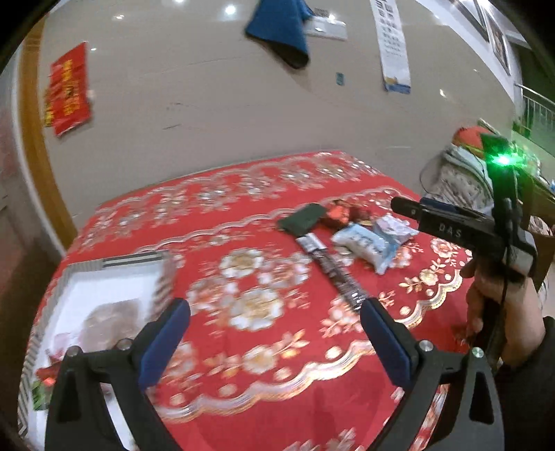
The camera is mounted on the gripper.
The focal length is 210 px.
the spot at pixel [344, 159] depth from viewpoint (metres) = 0.598
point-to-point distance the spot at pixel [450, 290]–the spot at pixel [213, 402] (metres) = 0.301
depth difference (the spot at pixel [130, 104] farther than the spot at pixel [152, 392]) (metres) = 0.273
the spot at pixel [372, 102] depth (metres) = 0.628
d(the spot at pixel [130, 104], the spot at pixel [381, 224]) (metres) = 0.680
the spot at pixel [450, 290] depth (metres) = 0.204
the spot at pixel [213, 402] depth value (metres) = 0.140
